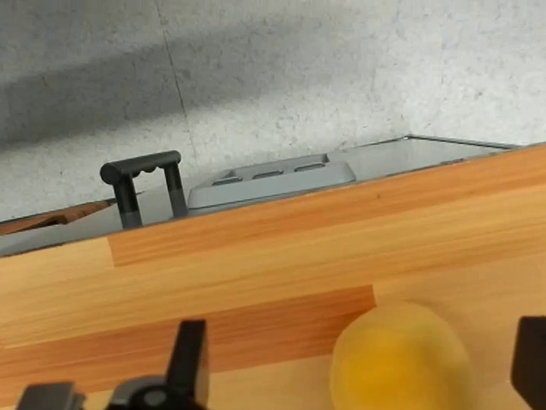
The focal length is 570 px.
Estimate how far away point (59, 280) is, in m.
0.277
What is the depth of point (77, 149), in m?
0.834
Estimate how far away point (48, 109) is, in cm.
82.1
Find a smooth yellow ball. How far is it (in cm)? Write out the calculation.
Pixel: (404, 397)
Endpoints: (333, 402), (470, 368)
Apparent size = sqrt((470 - 333)^2 + (402 - 368)^2) = 141 px
Physical size: about 5.9 cm
Distance = focal length * physical size / apparent size = 570 * 5.9 / 141 = 23.9 cm
